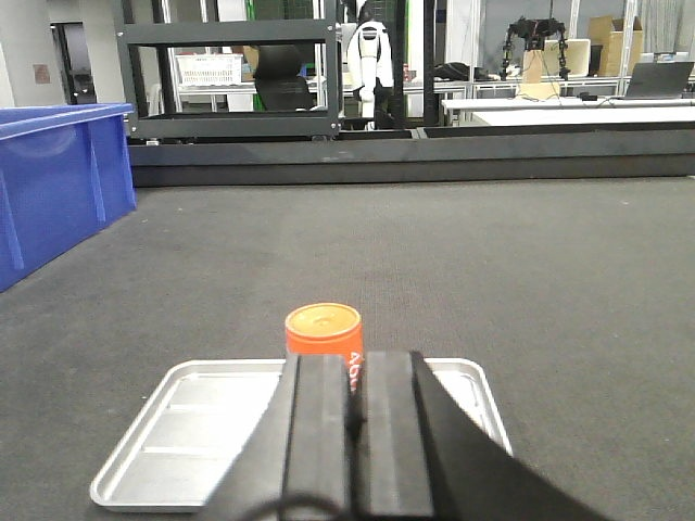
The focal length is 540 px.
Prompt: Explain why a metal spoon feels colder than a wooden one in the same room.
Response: Metal conducts heat away from your hand faster than wood does, so it feels colder even at the same temperature.

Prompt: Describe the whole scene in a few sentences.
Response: A dark gripper reaches over a grey work surface toward an orange cylindrical object and a shallow silver tray with a pale rim. A blue bin stands at the left. Behind the surface is a workshop-like room with a dark frame, a white humanoid robot, white tables and cardboard boxes.

Prompt: Which is the far one, the point at <427, 388> or the point at <447, 305>?
Response: point at <447, 305>

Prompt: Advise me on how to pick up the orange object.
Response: Open the gripper wider than the object, center the fingers on either side of it, and close them gently.

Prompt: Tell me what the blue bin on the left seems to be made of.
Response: Plastic, by the look of it.

